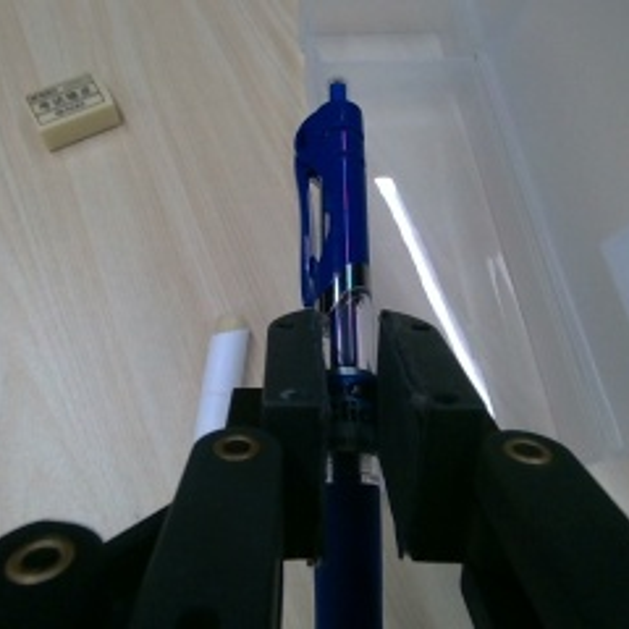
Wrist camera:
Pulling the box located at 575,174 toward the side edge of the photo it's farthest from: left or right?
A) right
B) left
B
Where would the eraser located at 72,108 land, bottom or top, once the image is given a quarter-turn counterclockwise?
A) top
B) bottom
B
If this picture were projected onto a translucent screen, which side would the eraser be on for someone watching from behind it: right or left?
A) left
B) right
B
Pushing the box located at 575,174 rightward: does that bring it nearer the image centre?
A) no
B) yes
A
